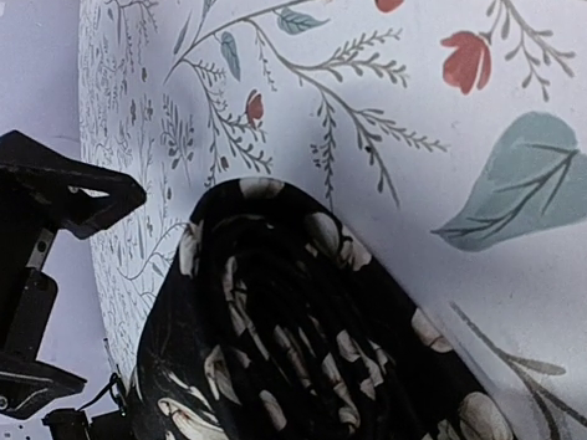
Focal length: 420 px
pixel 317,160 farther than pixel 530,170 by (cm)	5
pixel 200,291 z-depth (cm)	8
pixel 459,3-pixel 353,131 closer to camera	pixel 459,3
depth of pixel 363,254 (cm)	9
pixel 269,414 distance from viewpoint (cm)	7
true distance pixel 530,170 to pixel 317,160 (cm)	6
